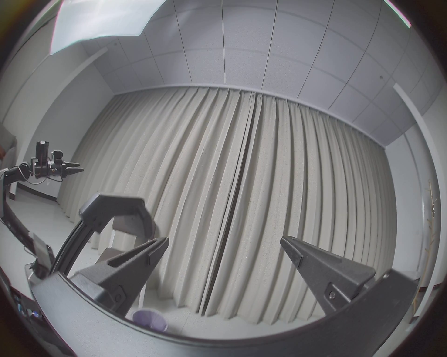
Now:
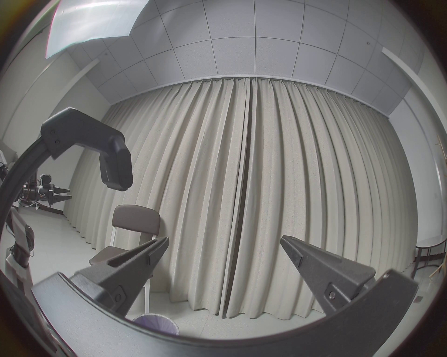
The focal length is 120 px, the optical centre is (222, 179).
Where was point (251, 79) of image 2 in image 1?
[256, 94]
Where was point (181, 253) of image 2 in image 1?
[172, 257]
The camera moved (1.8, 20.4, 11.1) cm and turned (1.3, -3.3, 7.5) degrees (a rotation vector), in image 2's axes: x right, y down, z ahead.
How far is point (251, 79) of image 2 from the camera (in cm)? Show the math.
Same point in image 1: (256, 94)
Lens distortion: too large to triangulate
Estimated depth ≈ 150.4 cm
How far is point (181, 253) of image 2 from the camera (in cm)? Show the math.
Same point in image 1: (172, 257)
Lens distortion: too large to triangulate
Estimated depth ≈ 84.7 cm
